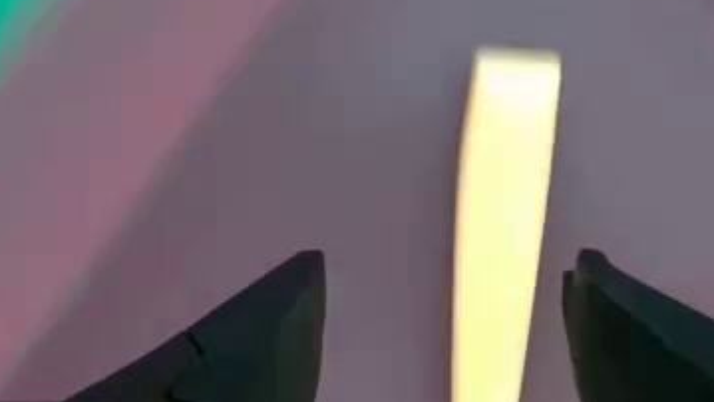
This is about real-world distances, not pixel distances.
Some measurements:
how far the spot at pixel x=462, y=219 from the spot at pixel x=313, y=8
6.1 cm
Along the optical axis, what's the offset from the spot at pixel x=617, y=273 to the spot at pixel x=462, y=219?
5.1 cm
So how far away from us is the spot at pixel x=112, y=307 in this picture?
15.9 cm
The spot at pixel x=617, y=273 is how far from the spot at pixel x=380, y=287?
7.1 cm
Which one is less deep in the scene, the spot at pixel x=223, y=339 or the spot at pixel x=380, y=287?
the spot at pixel x=223, y=339
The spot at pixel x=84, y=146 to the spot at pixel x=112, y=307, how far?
3.9 cm
